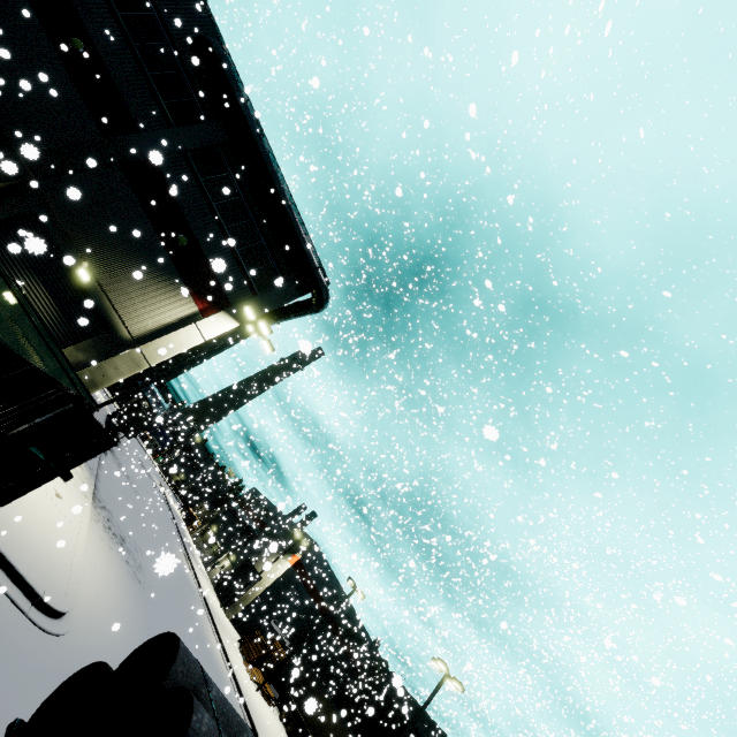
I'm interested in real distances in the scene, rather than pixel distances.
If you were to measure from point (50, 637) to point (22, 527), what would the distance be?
2.92 m

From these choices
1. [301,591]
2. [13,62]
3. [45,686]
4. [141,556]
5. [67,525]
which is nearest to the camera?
[45,686]

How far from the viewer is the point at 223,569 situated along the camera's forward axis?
44.5 meters

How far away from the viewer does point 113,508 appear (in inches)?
853

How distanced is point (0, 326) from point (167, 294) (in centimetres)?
1568

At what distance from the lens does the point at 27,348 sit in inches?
119

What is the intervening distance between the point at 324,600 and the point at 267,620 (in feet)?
22.0

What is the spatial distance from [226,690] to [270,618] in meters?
35.4

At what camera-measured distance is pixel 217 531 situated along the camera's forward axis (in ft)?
174

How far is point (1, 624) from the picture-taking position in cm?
731

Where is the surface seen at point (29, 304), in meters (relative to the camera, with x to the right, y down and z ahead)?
(-4.55, -0.86, 4.94)

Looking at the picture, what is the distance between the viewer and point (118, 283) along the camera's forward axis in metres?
15.6

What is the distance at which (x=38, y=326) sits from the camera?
4309 mm

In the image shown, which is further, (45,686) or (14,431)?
(45,686)

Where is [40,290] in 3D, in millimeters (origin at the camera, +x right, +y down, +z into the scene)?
(-12829, -3044, 14430)

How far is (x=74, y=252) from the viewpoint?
14727 mm

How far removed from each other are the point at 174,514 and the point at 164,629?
1527 inches

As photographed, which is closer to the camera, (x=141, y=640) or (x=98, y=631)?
(x=98, y=631)

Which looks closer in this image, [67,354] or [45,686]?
[45,686]

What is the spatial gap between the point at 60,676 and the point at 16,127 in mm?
17901

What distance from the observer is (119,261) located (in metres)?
15.6

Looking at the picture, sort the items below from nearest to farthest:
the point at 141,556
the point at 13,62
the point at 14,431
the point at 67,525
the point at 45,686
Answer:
the point at 14,431
the point at 45,686
the point at 67,525
the point at 13,62
the point at 141,556

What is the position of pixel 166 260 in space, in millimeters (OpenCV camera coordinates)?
(-9083, -4839, 16562)
